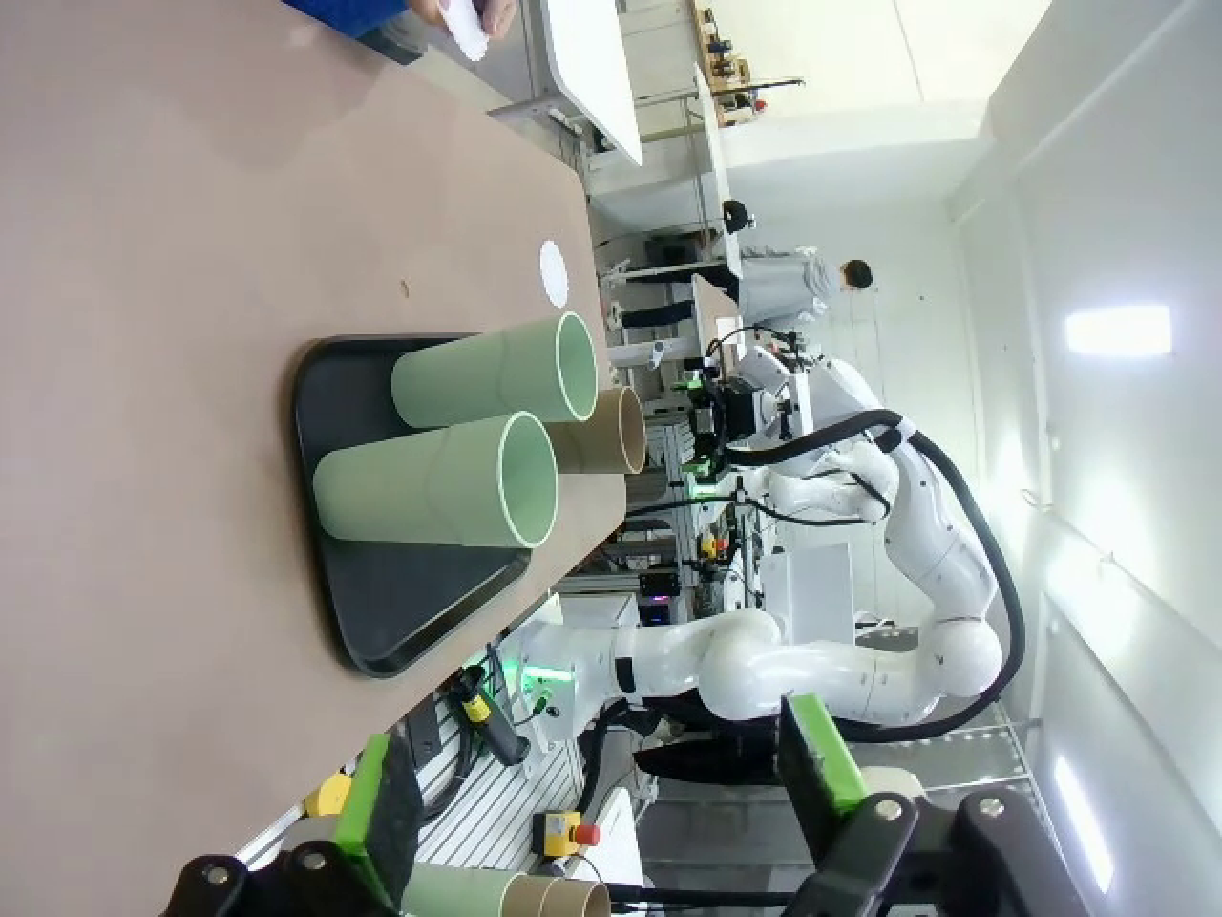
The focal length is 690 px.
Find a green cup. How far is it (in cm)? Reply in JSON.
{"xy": [531, 367], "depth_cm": 51.8}
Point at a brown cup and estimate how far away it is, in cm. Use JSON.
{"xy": [604, 444], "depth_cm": 70.8}
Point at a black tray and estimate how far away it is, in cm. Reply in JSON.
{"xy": [396, 597], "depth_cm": 56.0}
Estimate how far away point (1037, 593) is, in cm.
380.2
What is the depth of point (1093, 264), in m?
2.912
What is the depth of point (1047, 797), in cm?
333.6
